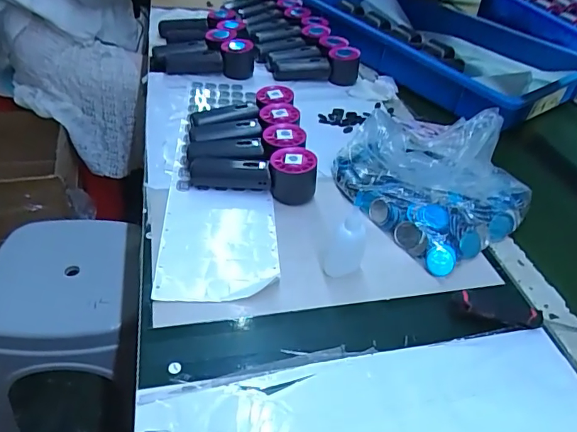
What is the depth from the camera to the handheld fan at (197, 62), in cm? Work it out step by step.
Opposite edges: (153, 52), (254, 60)
Physical size across the line of sight ≈ 18.2 cm
Size in the image = √((254 - 153)² + (60 - 52)²) = 101 px
Focal length ≈ 470 px
Depth = focal length · physical size / size in the image = 470 · 18.2 / 101 = 84.7 cm
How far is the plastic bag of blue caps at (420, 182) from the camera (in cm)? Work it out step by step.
Opposite edges: (338, 189), (530, 189)
Physical size across the line of sight ≈ 24.8 cm
Size in the image = 530 - 338 = 192 px
Depth = focal length · physical size / size in the image = 470 · 24.8 / 192 = 60.7 cm
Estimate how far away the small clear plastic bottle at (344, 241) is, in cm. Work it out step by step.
Opposite edges: (357, 207), (333, 277)
Physical size across the line of sight ≈ 7.8 cm
Size in the image = √((357 - 333)² + (277 - 207)²) = 74 px
Depth = focal length · physical size / size in the image = 470 · 7.8 / 74 = 49.5 cm
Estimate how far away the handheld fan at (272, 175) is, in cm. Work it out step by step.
Opposite edges: (189, 176), (316, 176)
Physical size across the line of sight ≈ 15.9 cm
Size in the image = 316 - 189 = 127 px
Depth = focal length · physical size / size in the image = 470 · 15.9 / 127 = 58.8 cm
